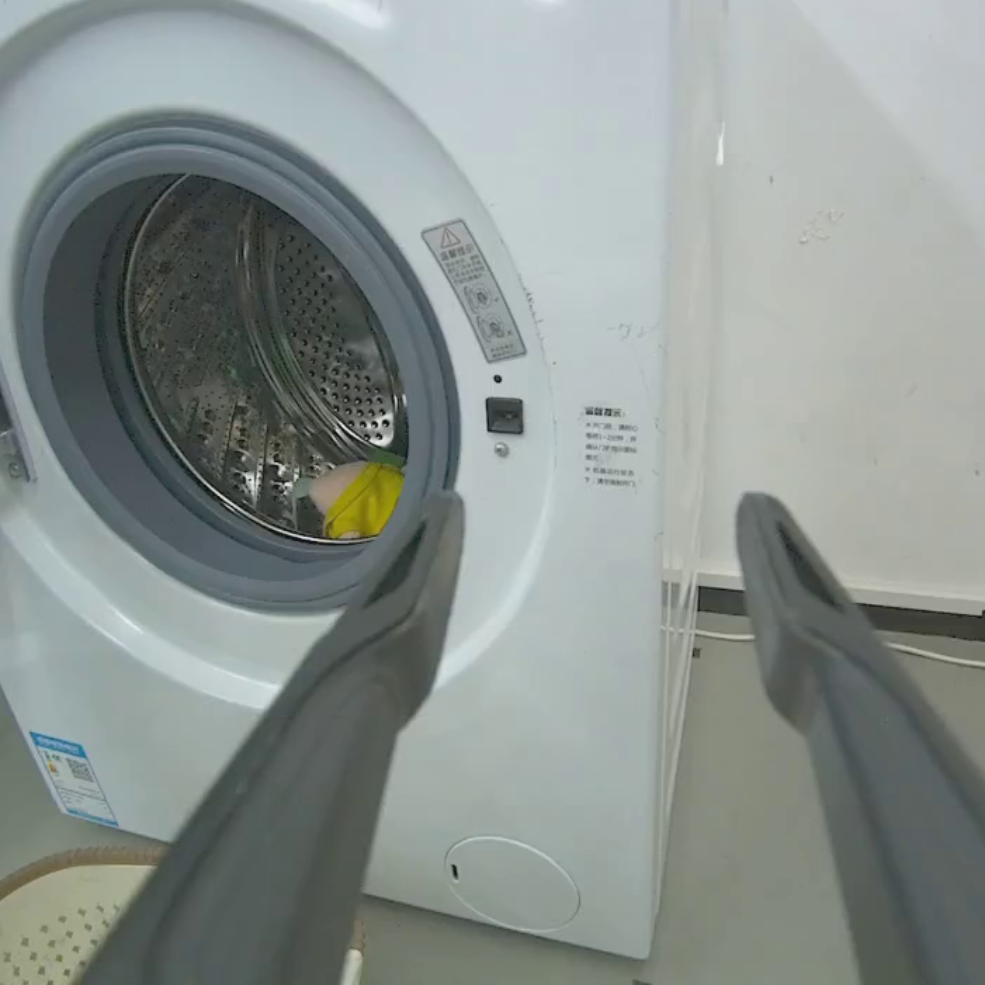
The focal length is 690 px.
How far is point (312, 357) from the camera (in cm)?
77.6
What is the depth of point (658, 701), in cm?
44.8
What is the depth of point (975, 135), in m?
0.72
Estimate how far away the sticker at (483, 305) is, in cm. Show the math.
True size ≈ 8.1 cm
Opposite edges: (442, 225), (510, 357)
Size in pixels = √((510 − 442)² + (357 − 225)²) = 148 px
Depth = focal length × true size / size in pixels = 690 × 8.1 / 148 = 37.8 cm
